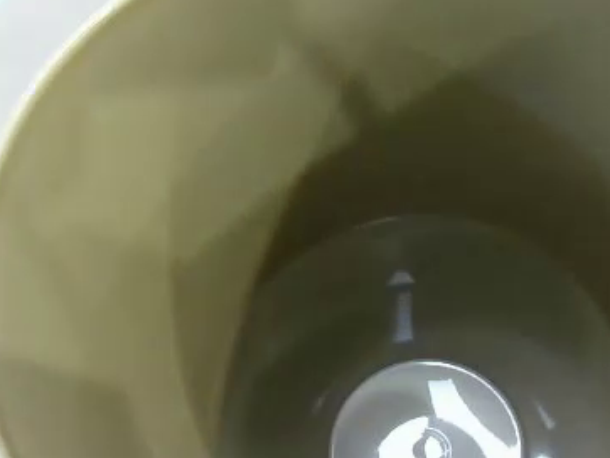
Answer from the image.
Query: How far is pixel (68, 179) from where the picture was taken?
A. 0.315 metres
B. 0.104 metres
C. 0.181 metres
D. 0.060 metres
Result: B
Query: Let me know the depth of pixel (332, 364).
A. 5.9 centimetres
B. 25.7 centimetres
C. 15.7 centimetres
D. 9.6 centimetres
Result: C
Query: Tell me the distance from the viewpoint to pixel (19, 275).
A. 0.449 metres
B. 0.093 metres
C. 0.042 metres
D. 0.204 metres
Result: B
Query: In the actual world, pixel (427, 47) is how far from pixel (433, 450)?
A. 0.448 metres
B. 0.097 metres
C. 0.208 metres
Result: B
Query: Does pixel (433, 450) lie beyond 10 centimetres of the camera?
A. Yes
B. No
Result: A
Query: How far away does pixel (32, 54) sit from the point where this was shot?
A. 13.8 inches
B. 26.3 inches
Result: A
